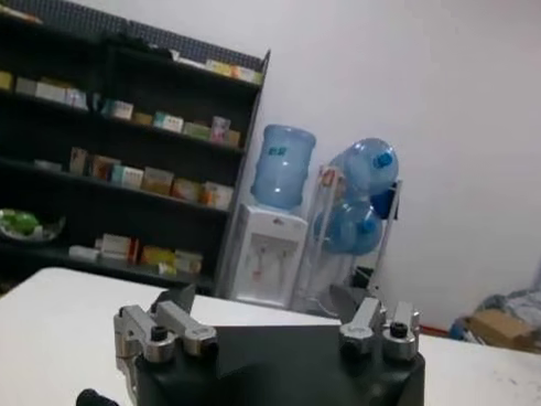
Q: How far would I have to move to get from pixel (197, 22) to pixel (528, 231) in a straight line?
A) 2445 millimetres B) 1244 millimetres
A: A)
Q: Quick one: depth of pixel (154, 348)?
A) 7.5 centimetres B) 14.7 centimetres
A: B)
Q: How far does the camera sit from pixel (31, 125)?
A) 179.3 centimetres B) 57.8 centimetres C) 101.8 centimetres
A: A)
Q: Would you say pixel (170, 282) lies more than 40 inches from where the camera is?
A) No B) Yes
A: B)
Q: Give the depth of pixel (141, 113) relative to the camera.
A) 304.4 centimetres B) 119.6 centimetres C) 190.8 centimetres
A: C)
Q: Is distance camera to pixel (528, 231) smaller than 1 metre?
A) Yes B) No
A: B)
